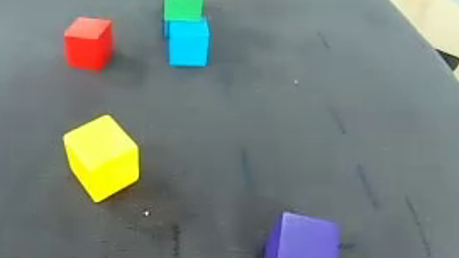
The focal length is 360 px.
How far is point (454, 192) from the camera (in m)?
0.206
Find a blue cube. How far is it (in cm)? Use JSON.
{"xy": [190, 34], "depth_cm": 26.7}
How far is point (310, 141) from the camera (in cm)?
23.4
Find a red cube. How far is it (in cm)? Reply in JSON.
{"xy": [88, 38], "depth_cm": 25.8}
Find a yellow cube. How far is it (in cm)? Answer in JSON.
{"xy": [104, 157], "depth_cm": 18.0}
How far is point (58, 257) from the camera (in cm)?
17.3
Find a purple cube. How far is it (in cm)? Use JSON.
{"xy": [304, 241], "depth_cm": 15.1}
